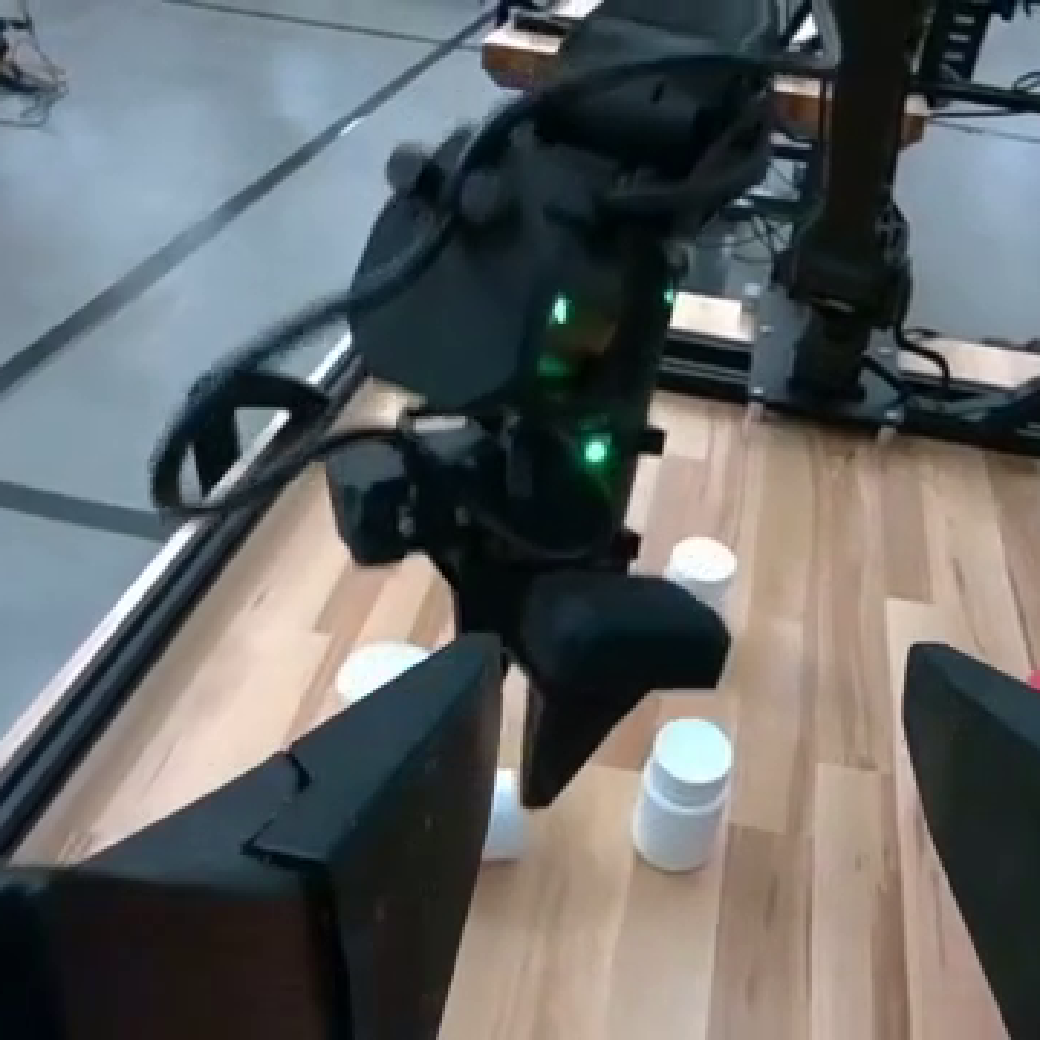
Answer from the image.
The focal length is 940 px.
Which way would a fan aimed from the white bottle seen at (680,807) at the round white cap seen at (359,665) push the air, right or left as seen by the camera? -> Left.
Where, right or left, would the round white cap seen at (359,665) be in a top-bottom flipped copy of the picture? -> Left.
